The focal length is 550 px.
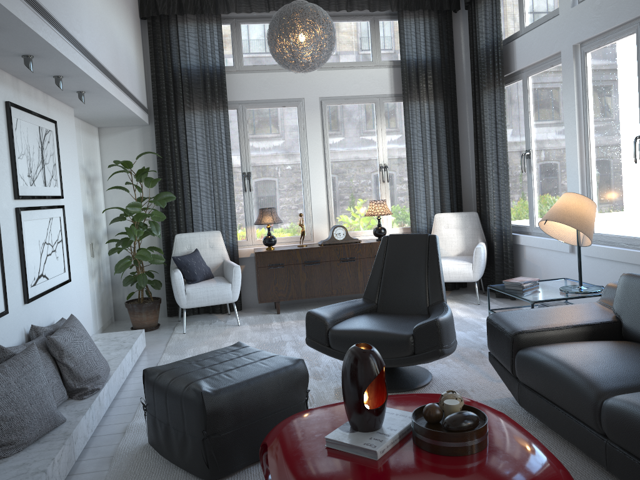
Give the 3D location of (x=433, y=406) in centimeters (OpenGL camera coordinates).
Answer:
(37, -61, -179)

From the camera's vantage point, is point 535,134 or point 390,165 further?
point 390,165

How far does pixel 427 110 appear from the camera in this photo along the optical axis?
226 inches

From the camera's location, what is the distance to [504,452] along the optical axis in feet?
5.58

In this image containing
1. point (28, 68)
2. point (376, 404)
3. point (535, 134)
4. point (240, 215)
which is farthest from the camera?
point (240, 215)

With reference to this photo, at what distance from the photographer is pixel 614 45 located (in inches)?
148

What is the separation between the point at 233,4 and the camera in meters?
5.29

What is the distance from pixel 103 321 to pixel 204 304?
102 centimetres

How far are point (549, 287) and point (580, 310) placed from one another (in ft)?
2.38

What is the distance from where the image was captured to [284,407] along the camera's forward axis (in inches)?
96.0

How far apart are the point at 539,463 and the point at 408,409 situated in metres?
0.52

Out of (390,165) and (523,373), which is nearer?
(523,373)

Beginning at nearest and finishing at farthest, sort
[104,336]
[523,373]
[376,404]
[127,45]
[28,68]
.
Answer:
[376,404] → [523,373] → [28,68] → [104,336] → [127,45]

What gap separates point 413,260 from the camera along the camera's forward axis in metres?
3.50

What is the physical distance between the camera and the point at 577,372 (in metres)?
2.18

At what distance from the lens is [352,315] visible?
133 inches

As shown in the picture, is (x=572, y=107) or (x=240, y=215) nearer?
(x=572, y=107)

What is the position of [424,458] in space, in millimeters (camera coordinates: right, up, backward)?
(318, -730, -1681)

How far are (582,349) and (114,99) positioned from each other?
3347 mm

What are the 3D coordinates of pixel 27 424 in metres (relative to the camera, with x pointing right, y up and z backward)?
(-1.22, -0.86, -2.31)

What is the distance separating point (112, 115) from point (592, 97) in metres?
3.80

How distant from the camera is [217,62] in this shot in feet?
17.7

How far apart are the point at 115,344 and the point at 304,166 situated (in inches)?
102
